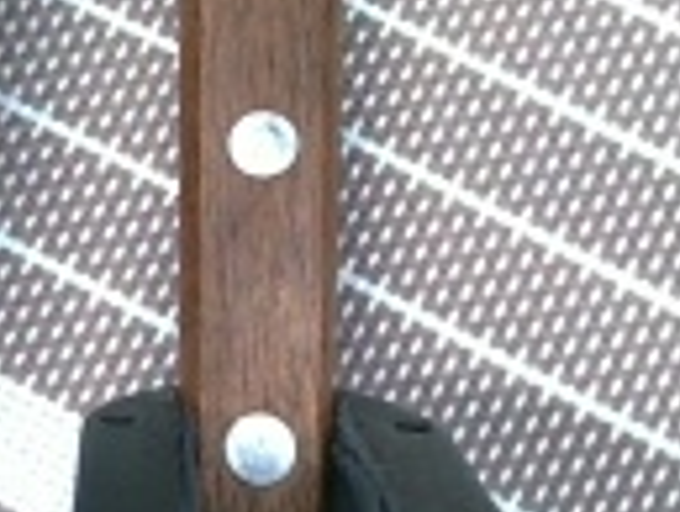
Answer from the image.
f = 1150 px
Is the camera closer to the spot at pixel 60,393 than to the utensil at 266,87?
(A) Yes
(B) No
B
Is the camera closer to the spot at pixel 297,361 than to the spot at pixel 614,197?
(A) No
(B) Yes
B
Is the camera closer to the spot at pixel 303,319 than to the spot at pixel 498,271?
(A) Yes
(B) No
A
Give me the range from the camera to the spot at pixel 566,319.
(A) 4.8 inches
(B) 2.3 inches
A
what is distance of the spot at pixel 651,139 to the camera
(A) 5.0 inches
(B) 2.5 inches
A
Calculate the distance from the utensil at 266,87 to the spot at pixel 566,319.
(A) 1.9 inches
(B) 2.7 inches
A
